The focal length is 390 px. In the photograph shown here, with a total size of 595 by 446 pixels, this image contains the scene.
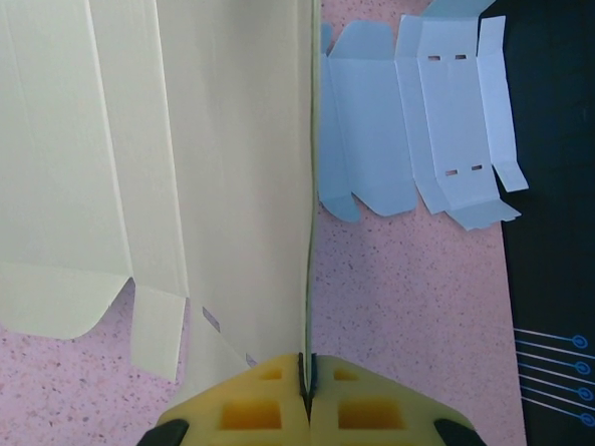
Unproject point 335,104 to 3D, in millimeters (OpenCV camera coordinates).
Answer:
(40, -123, 411)

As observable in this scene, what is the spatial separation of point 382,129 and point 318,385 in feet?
1.335

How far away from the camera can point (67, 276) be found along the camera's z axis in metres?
0.229

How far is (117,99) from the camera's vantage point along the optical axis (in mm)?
189

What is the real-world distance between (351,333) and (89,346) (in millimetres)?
249

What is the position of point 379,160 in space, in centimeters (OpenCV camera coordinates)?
(9.2, -7.0, 44.1)

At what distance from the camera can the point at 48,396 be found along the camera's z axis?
0.276 m

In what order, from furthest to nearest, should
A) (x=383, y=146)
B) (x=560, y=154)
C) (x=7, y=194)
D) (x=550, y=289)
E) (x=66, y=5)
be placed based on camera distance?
(x=550, y=289) → (x=560, y=154) → (x=383, y=146) → (x=7, y=194) → (x=66, y=5)

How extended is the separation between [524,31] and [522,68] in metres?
0.045

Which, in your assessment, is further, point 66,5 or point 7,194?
point 7,194

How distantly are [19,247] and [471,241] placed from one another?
496 mm

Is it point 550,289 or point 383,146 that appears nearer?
point 383,146

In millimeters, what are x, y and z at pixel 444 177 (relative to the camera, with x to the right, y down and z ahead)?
(187, -57, 495)

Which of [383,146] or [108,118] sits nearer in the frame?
[108,118]

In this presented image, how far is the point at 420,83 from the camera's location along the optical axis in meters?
0.479

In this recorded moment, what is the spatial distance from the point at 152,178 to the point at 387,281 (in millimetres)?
315

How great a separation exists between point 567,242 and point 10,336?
0.594m

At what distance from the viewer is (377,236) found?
440mm

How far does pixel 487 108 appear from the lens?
524 mm

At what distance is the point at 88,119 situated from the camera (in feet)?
0.641

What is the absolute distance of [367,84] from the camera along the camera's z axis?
0.435m

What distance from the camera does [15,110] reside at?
0.196m

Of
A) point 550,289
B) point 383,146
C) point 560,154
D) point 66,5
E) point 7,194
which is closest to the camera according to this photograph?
point 66,5
